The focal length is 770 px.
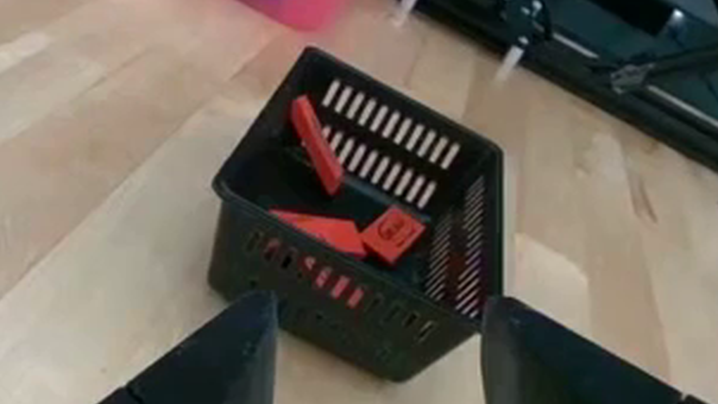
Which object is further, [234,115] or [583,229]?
[583,229]

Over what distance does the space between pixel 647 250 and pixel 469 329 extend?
1.003ft

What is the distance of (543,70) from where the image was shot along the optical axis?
0.740 meters

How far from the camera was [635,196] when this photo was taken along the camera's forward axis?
23.70 inches

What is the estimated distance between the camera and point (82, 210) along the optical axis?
11.96 inches

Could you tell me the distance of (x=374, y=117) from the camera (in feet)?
1.329

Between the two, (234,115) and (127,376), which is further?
(234,115)

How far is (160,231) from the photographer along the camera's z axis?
0.317 metres

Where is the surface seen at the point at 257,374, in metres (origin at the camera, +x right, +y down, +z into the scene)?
(-0.011, 0.019, 0.086)

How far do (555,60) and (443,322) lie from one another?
52.0cm

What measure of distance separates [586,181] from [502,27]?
213 mm

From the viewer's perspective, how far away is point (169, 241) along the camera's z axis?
0.315 m

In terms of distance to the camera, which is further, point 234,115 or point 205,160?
point 234,115

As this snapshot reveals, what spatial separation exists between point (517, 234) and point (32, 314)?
0.293 metres

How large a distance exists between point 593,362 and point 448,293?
0.816 feet

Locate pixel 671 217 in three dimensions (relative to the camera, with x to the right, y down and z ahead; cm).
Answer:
(23.8, 1.2, 60.5)

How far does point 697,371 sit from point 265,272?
273mm

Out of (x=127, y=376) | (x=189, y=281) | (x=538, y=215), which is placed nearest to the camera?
(x=127, y=376)

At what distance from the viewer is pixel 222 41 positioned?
485 mm

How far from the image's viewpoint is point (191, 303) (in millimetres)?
294

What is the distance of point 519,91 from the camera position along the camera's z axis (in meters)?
0.672

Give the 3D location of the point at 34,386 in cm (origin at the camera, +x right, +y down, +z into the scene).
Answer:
(-10.1, 5.7, 23.3)

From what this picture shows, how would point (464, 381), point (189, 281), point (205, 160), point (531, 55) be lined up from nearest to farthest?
point (189, 281)
point (464, 381)
point (205, 160)
point (531, 55)
